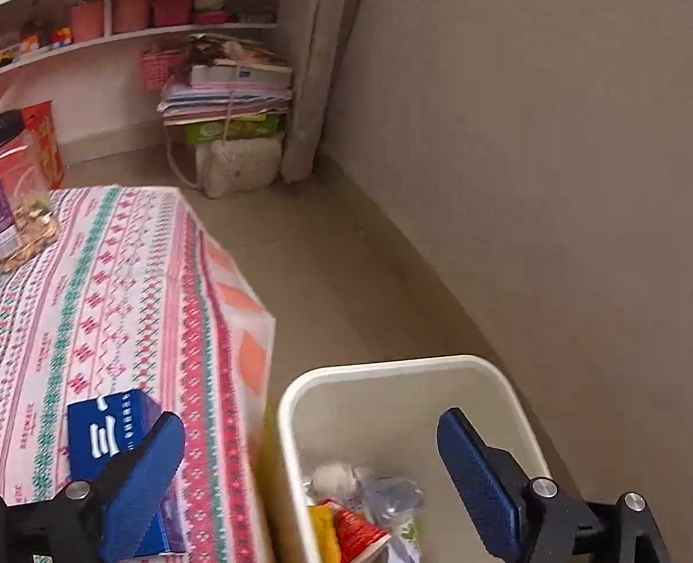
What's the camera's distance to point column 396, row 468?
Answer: Roughly 42.4 centimeters from the viewpoint.
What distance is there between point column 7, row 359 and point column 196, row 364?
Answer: Estimated: 19.3 centimeters.
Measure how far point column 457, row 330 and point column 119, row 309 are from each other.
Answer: Roughly 57.2 centimeters in a straight line.
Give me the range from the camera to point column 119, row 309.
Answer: Approximately 27.1 centimeters.
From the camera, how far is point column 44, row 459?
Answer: It's about 16.3 centimeters away.
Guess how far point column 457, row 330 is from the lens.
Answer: Somewhere near 65.9 centimeters.
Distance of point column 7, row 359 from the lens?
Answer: Maybe 20.7 centimeters.
